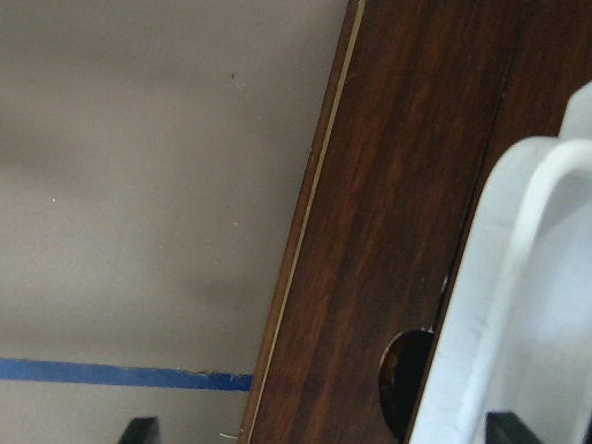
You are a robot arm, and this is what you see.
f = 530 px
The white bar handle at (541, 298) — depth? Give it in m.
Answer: 0.129 m
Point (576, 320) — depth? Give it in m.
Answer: 0.124 m
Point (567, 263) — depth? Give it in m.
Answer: 0.127 m
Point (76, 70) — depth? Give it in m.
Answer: 0.220 m
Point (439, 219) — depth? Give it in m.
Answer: 0.188 m
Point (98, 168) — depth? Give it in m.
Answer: 0.232 m
